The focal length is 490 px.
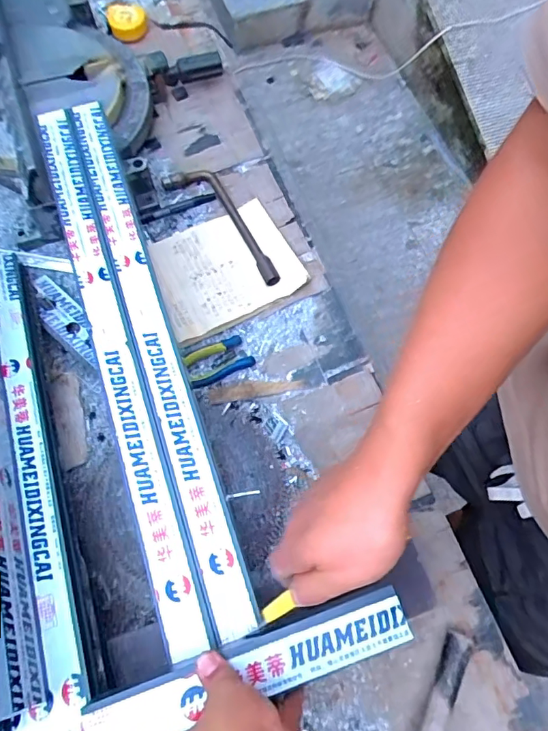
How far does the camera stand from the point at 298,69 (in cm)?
201.9

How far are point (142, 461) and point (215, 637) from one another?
177mm

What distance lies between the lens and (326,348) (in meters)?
0.700

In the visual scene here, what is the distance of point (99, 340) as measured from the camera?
1.755 ft

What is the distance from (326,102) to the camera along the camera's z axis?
1915mm

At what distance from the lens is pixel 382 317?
1481mm

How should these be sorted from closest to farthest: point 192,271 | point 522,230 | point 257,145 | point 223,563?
point 522,230 < point 223,563 < point 192,271 < point 257,145

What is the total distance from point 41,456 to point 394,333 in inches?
45.11

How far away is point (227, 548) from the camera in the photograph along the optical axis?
18.25 inches

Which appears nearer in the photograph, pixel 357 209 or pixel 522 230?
pixel 522 230

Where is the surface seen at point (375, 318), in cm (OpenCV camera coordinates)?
(31.5, -14.7, 150.9)

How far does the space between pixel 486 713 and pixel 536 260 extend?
51.1 cm

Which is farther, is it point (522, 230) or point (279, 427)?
point (279, 427)

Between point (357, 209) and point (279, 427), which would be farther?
point (357, 209)

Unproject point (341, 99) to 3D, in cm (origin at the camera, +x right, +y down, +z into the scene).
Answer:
(26.7, -104.9, 191.4)

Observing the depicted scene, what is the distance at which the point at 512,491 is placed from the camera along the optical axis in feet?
1.713

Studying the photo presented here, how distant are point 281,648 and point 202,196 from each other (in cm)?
66.3

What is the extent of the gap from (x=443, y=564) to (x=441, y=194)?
143.0 cm

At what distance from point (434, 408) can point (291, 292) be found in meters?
0.426

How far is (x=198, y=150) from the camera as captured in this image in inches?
33.18

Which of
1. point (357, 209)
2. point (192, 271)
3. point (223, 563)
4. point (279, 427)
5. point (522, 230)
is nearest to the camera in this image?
point (522, 230)

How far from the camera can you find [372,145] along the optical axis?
1.802 metres

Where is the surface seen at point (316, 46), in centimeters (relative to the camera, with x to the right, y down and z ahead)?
(18.2, -136.1, 206.8)
